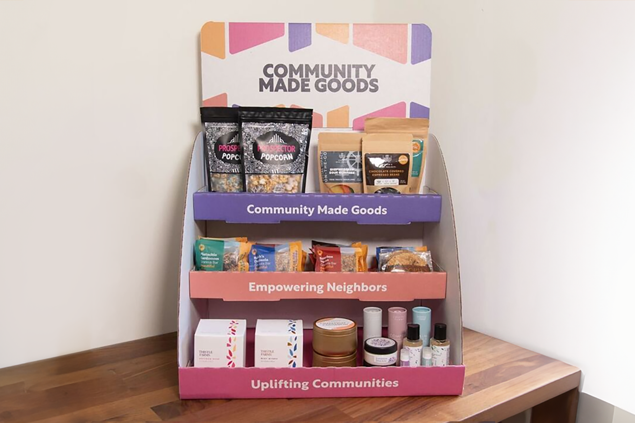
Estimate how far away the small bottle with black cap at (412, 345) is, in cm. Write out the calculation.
Endpoints: (412, 323), (412, 367)
Real span: about 8.7 cm
Span in pixels = 367 - 323 = 44 px
Focal length: about 540 px
Distance = focal length * real span / span in pixels = 540 * 8.7 / 44 = 106.8 cm
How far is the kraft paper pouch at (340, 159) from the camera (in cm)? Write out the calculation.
Endpoints: (340, 131), (340, 193)
Real span: about 14.4 cm
Span in pixels = 193 - 131 = 62 px
Distance = focal length * real span / span in pixels = 540 * 14.4 / 62 = 125.4 cm
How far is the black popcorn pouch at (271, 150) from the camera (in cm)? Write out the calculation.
Endpoints: (275, 107), (275, 193)
Real span: about 19.0 cm
Span in pixels = 193 - 107 = 86 px
Distance = focal length * real span / span in pixels = 540 * 19.0 / 86 = 119.3 cm
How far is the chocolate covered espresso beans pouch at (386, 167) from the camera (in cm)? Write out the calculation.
Endpoints: (379, 133), (379, 192)
Real span: about 13.3 cm
Span in pixels = 192 - 133 = 59 px
Distance = focal length * real span / span in pixels = 540 * 13.3 / 59 = 121.7 cm
